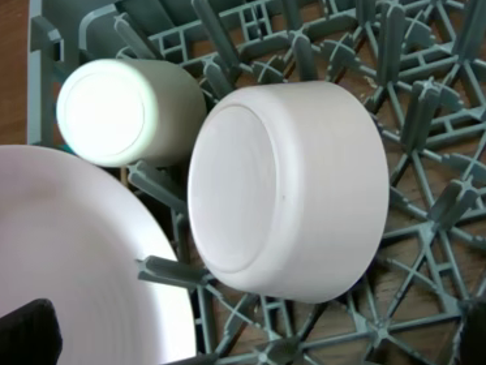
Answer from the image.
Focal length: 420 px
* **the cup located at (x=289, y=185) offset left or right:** Right by 1.3 cm
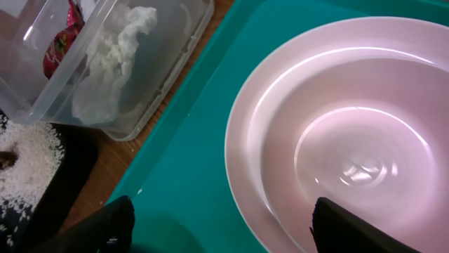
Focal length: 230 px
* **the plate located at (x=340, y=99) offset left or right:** Right by 9.3 cm
